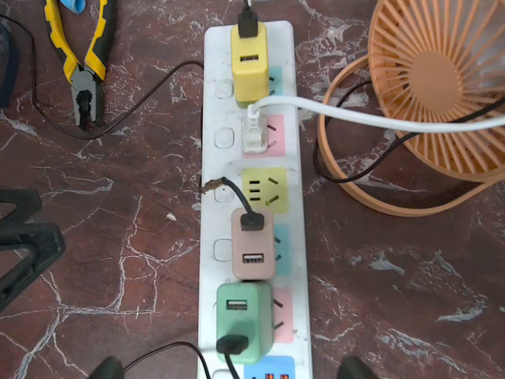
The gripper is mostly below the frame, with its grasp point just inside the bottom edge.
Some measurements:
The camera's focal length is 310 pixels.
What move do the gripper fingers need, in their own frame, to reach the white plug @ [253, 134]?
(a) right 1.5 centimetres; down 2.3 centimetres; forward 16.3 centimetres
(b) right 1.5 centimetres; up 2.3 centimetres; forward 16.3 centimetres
(b) right 1.5 centimetres; up 2.3 centimetres; forward 16.3 centimetres

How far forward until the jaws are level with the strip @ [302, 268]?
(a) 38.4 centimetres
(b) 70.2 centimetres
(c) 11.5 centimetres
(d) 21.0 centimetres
(c) 11.5 centimetres

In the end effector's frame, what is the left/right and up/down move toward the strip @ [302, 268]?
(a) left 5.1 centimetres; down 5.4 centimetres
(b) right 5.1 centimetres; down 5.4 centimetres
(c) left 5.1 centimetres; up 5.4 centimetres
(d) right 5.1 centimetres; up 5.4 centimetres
(b) right 5.1 centimetres; down 5.4 centimetres

